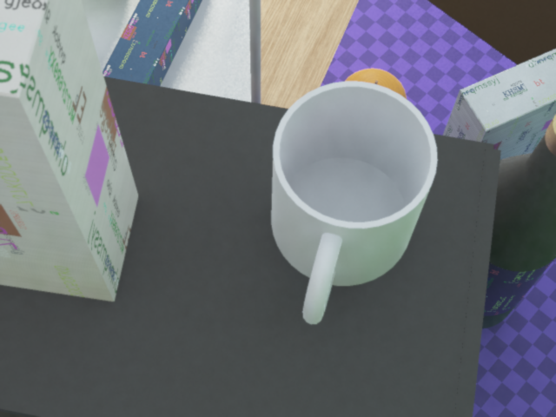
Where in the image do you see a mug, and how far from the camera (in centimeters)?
[350, 179], 54.4 centimeters

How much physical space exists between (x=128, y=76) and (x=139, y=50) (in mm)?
29

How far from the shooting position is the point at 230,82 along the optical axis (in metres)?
0.909

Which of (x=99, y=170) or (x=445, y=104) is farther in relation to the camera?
(x=445, y=104)

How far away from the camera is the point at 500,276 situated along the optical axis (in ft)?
2.304

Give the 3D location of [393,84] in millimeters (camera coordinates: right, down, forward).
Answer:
(105, -112, 856)

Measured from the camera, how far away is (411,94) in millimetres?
917

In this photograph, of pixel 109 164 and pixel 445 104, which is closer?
pixel 109 164

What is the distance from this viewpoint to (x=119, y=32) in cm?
93.0

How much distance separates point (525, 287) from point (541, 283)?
12.0 cm

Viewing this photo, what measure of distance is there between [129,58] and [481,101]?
0.337m

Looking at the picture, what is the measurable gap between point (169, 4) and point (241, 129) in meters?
0.377

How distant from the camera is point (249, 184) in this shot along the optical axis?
0.546 metres

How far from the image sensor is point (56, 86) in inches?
13.88

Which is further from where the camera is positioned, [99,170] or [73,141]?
[99,170]

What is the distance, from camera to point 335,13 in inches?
37.47

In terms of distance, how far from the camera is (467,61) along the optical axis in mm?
933

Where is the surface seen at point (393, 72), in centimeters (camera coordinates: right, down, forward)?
(11.2, -13.3, 92.6)
